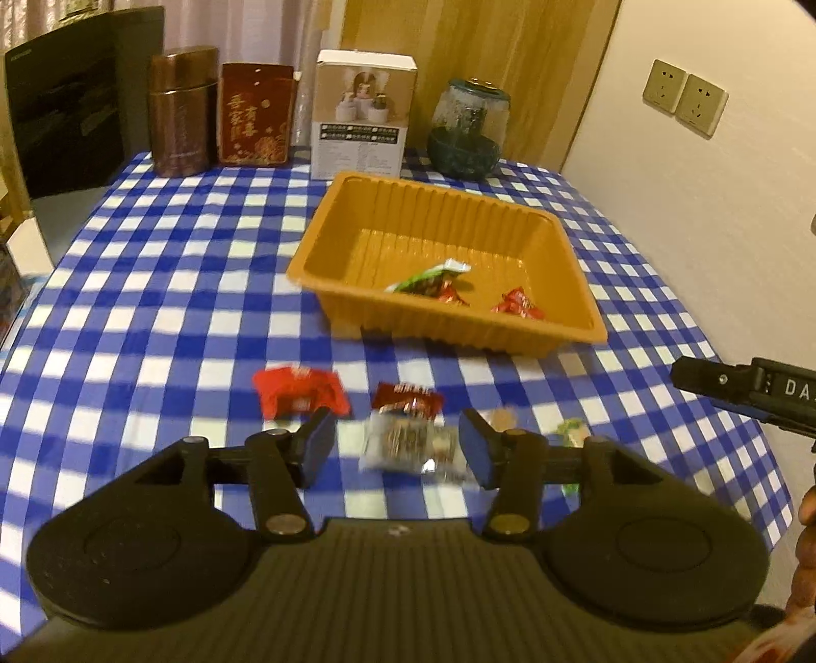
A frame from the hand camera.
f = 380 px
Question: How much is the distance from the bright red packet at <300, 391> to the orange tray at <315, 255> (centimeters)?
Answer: 12.2 cm

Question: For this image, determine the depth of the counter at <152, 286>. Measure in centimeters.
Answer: 32.9 cm

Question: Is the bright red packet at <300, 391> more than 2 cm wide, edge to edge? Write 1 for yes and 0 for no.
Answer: 1

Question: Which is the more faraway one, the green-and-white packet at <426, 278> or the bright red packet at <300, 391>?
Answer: The green-and-white packet

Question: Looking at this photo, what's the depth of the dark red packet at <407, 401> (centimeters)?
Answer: 29.0 cm

